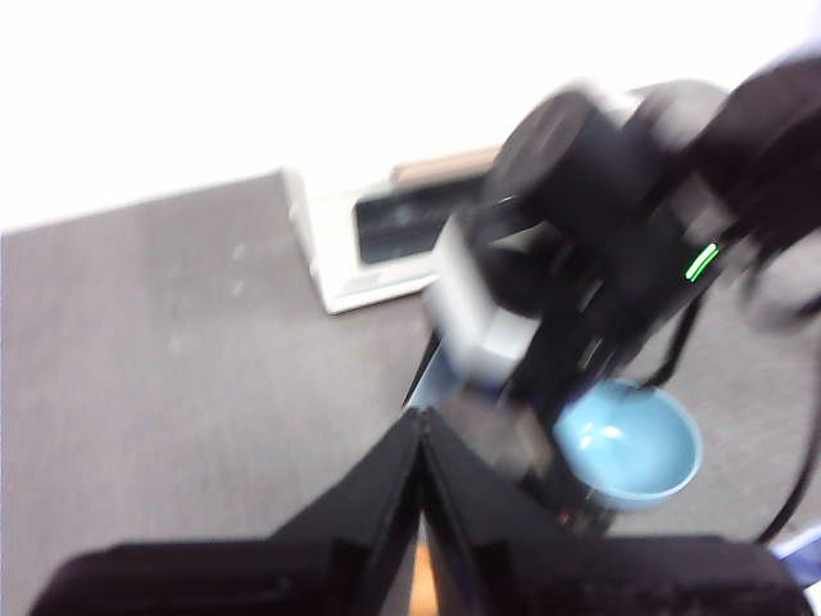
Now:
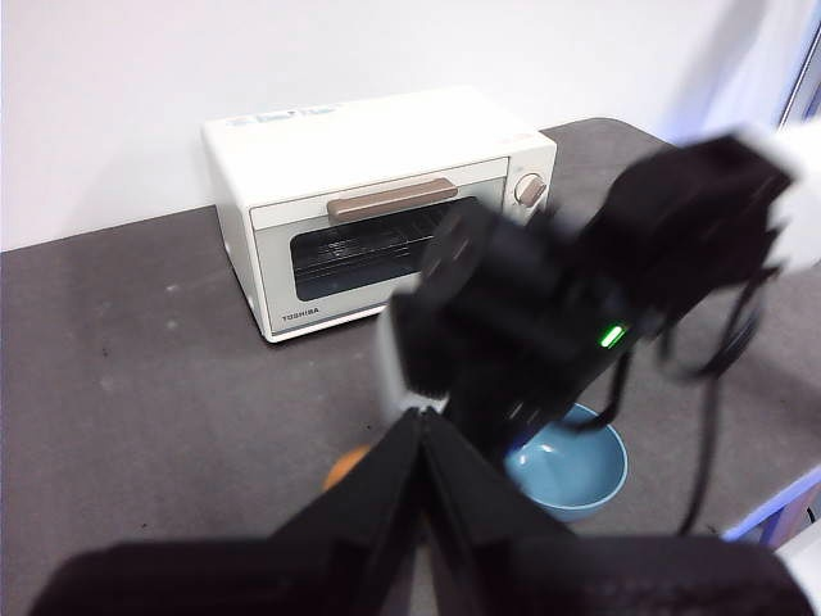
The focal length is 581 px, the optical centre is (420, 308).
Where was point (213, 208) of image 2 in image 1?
[277, 177]
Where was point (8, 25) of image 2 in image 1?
out of view
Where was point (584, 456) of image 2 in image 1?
[653, 441]
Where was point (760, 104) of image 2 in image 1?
out of view
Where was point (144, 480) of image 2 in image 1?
[207, 440]
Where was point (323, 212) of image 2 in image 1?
[386, 178]
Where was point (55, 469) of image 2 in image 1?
[125, 425]
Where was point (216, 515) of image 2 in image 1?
[274, 478]
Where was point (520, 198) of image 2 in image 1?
hidden
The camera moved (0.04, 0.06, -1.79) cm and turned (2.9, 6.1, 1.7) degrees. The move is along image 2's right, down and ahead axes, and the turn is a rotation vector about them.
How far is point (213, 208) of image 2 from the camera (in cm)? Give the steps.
Match in image 1: (277, 177)
Lens distortion: small
With the camera's turn undone = (277, 177) rotated by (-2.9, -6.1, -1.7) degrees = (208, 209)
Parallax in x = 208 - 213 = -5 px, too small to triangulate
Depth by eye ≈ 91.4 cm
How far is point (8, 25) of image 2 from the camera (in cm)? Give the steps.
Match in image 1: out of view, so can't triangulate
Depth by eye ≈ 67.3 cm
